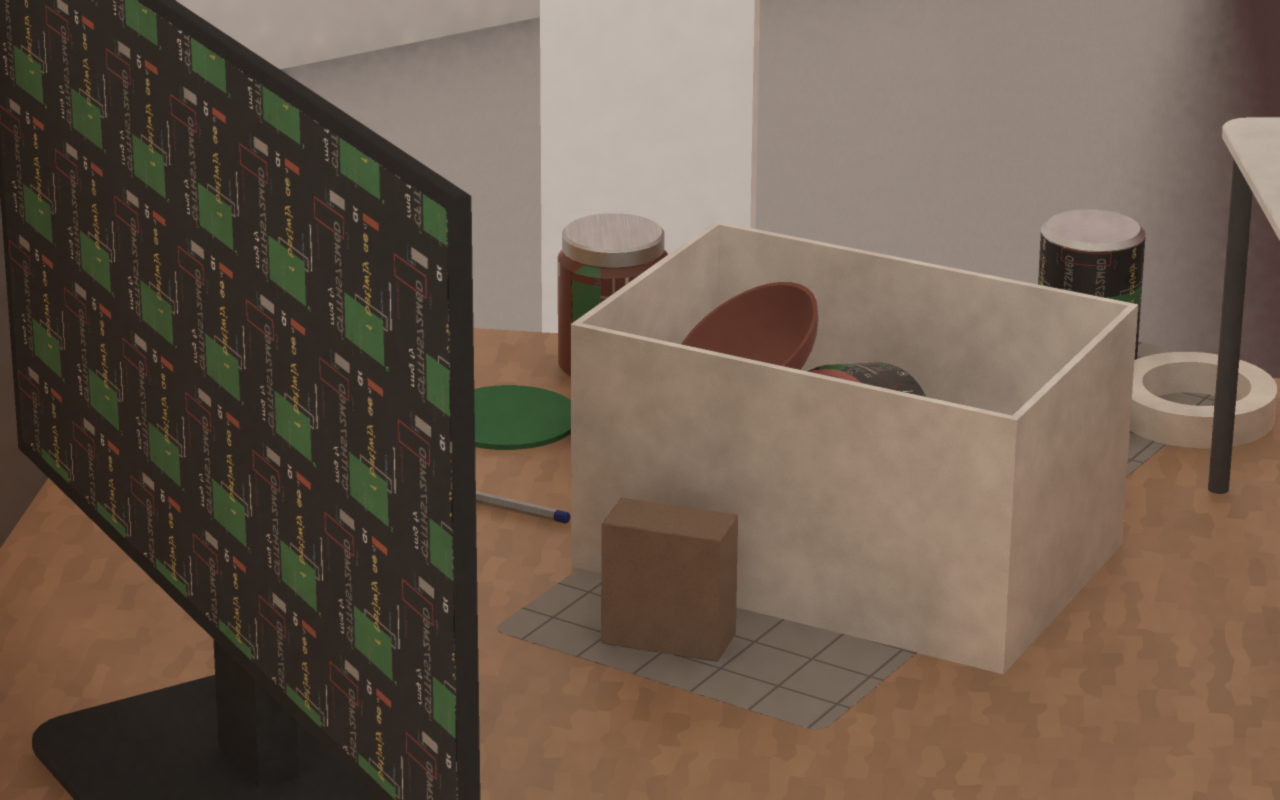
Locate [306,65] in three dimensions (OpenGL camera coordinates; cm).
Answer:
(-55.6, 55.7, -603.7)

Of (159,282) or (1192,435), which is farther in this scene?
(1192,435)

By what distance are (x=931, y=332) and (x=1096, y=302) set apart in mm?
121

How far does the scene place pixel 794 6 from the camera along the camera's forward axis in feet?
20.790

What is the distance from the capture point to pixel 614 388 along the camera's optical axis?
2.263 meters

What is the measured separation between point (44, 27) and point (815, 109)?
12.603ft

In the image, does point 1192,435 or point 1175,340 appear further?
point 1175,340

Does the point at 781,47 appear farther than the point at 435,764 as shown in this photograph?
Yes

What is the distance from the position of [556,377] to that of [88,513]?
1.673 feet

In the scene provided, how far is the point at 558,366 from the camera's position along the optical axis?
262.2 centimetres

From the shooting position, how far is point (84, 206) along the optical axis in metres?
2.076

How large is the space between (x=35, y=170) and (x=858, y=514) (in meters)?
0.536

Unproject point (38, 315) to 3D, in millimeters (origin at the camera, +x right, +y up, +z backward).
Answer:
(-363, 51, -2184)

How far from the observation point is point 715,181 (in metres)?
4.135

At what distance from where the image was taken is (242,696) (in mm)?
2048

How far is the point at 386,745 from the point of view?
1.856 m

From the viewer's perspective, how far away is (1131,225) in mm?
2580
